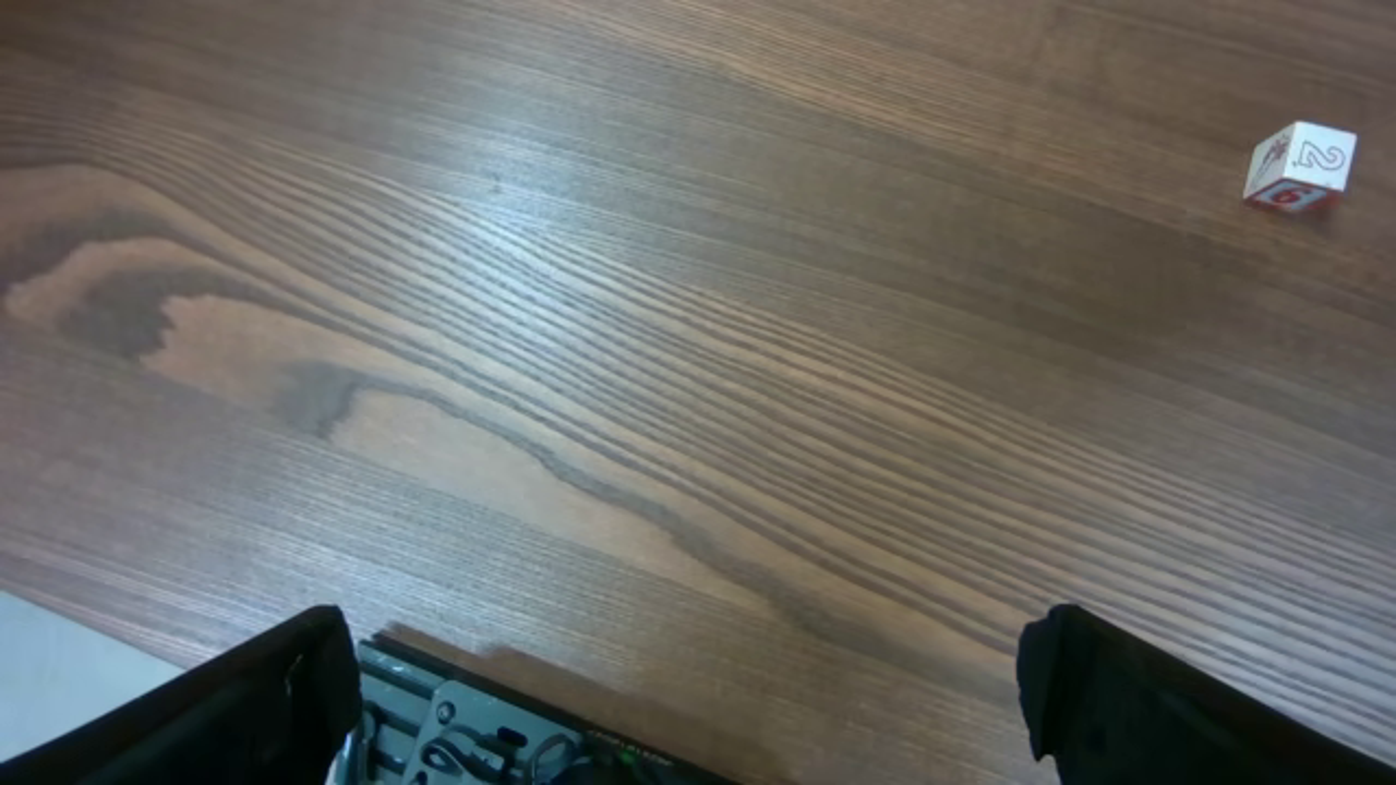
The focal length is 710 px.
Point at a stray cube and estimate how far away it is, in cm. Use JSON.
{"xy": [1301, 162], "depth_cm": 34.3}
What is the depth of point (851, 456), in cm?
37.4
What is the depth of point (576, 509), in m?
0.381
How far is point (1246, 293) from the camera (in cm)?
36.8
